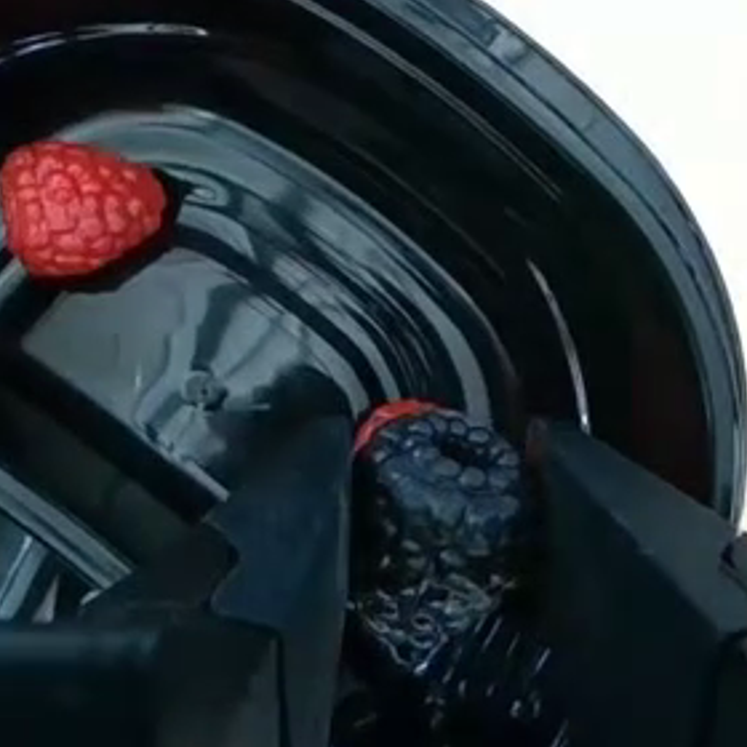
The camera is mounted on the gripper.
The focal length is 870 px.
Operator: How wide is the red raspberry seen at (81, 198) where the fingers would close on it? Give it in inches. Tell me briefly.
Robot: roughly 1.0 inches
